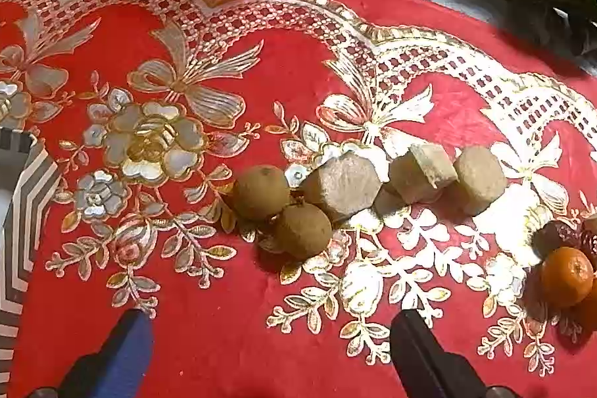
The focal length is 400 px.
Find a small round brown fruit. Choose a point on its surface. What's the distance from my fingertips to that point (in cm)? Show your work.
Where the fingertips would meet: pixel (271, 313), depth ≈ 13.1 cm
Small round brown fruit: pixel (262, 191), depth ≈ 17.0 cm
Forward = object depth - fingertip depth = 17.0 - 13.1 = 3.9 cm
Right of the fingertips ≈ -0.4 cm
Down from the fingertips ≈ -4.2 cm
Distance = √(forward² + right² + down²) = √(3.9² + (-0.4)² + (-4.2)²) = 5.7 cm
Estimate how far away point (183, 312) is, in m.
0.168
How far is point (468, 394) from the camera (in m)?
0.074
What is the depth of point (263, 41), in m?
0.226
